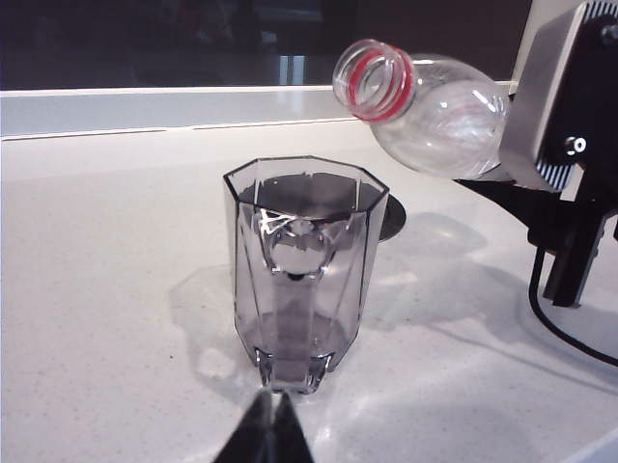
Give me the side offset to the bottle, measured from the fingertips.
Should be 6.5 cm right.
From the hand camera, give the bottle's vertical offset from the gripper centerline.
It's 2.7 cm up.
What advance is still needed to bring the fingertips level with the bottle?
Looks like 15.2 cm.
